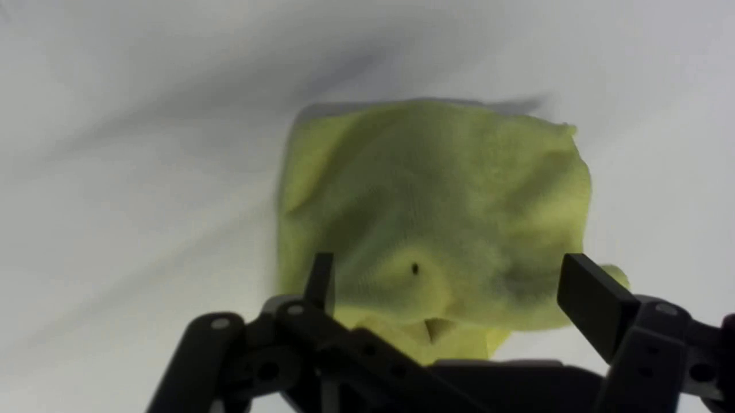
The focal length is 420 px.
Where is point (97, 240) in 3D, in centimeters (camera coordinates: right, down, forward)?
(-13.5, 1.6, 20.8)

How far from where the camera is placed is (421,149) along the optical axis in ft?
0.653

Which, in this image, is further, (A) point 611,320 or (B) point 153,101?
(B) point 153,101

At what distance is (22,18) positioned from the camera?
178 millimetres

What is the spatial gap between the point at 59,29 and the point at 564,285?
234mm

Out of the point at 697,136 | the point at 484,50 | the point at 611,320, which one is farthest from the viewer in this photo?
the point at 697,136

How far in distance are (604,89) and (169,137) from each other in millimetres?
264

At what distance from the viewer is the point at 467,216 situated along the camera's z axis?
0.192m

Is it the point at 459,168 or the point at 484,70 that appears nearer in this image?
the point at 459,168

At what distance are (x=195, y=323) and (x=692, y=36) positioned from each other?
345 millimetres

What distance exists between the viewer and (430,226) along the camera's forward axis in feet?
0.614

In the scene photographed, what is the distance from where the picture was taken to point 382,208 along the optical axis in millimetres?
194

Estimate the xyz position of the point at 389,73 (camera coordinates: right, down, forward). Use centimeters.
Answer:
(1.0, -7.4, 23.0)

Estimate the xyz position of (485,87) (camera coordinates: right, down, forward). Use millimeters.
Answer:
(68, -72, 249)

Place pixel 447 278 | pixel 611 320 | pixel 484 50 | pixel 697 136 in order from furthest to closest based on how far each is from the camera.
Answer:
pixel 697 136 → pixel 484 50 → pixel 447 278 → pixel 611 320

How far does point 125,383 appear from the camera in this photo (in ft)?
0.754

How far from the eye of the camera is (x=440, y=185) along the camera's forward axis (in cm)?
19.3

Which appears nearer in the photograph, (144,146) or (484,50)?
(144,146)

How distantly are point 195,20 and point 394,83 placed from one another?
0.338 ft

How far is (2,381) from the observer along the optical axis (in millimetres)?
212

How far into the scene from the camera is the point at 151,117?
20.2 centimetres

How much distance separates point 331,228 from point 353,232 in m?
0.012

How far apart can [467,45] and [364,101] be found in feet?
0.221
